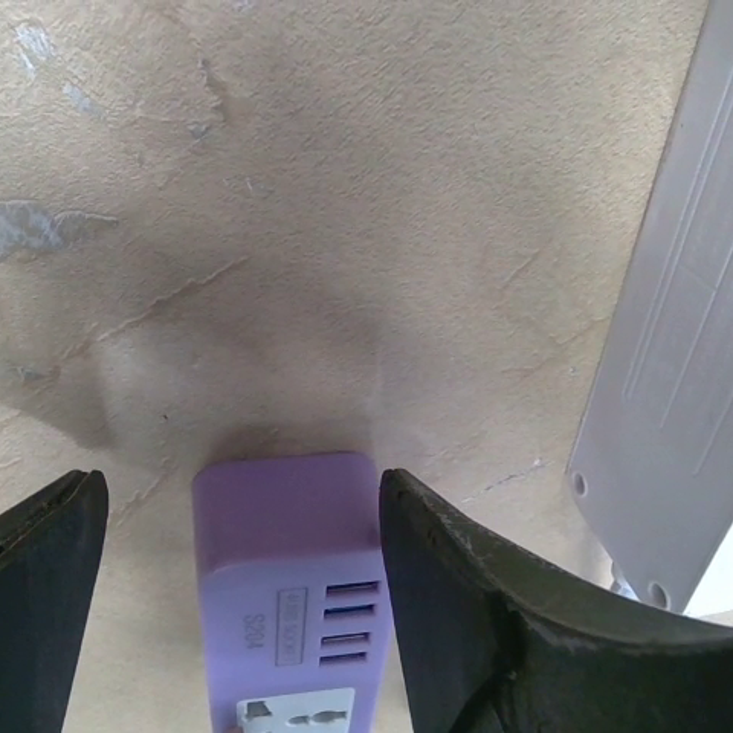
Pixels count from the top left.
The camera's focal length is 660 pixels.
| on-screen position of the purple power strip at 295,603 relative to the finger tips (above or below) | below |
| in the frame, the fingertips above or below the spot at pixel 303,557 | above |
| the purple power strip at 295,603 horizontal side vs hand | right |
